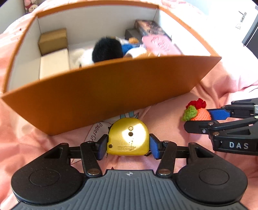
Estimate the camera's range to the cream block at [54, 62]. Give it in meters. 0.183 meters
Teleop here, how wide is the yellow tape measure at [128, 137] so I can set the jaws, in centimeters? 4.9 centimeters
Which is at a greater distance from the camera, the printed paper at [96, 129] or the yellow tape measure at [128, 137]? the printed paper
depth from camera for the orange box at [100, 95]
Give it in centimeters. 11.7 centimeters
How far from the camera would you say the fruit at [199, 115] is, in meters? 0.158 meters
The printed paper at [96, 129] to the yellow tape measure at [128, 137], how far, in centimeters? 6.0 centimeters
